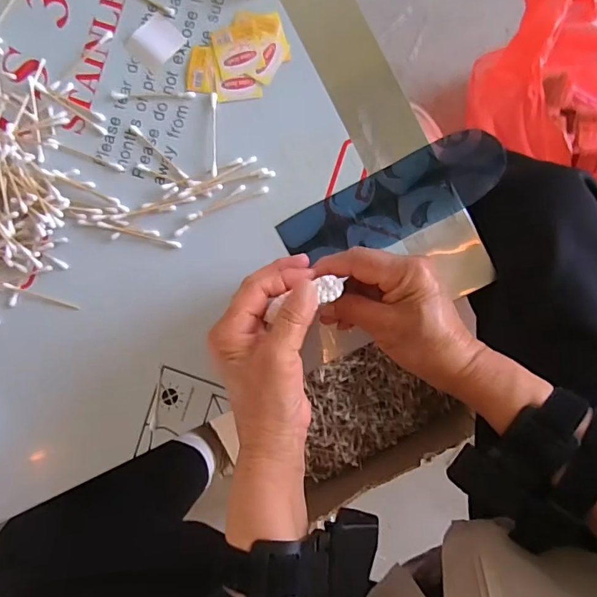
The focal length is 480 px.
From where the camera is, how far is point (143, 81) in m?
0.413

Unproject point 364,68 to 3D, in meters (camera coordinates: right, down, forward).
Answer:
(0.056, -0.195, 0.394)

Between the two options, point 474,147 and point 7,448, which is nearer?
point 474,147

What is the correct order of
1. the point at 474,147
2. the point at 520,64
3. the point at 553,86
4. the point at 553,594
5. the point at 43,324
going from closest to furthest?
the point at 553,594 < the point at 474,147 < the point at 43,324 < the point at 520,64 < the point at 553,86

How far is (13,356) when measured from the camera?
1.419 ft

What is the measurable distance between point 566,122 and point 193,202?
67.5 cm

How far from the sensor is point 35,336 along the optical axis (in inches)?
16.88

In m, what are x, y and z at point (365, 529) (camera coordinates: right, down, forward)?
(0.044, 0.148, 0.312)

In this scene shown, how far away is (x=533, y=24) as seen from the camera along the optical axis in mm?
558

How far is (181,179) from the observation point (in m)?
0.409

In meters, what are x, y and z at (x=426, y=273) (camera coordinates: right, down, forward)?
(0.085, -0.017, 0.312)

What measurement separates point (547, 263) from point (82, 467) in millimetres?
420

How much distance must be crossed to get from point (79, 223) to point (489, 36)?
2.559 feet

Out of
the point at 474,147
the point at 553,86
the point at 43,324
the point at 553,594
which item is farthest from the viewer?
the point at 553,86

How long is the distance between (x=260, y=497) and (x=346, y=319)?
0.424ft

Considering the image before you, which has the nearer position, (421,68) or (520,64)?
(520,64)

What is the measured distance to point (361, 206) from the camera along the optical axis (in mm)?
396

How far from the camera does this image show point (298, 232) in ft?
1.324

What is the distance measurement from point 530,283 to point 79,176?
385 mm

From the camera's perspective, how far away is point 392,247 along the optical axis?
1.298 feet

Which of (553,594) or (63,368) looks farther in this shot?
(63,368)

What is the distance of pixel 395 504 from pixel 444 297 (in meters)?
0.639

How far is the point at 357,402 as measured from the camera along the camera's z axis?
2.648 ft
